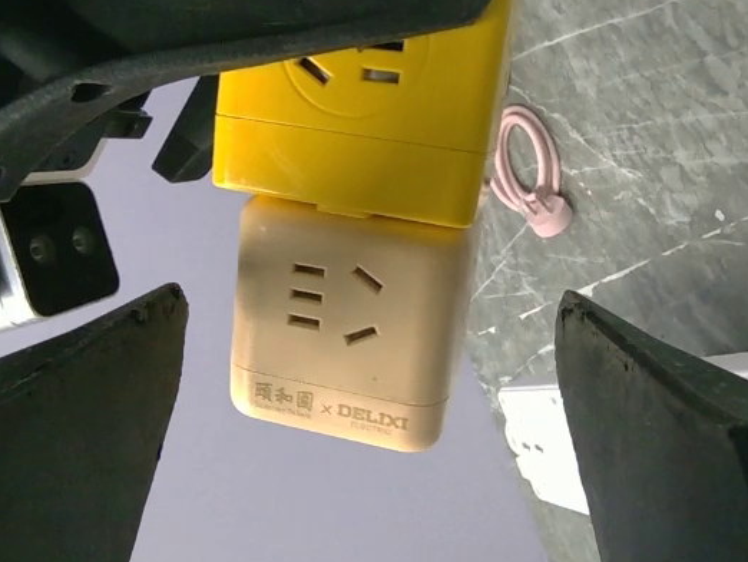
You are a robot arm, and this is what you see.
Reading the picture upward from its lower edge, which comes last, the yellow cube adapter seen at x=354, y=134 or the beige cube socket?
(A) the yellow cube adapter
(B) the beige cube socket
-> A
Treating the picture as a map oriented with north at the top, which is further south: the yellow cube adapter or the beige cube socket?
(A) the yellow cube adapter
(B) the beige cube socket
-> B
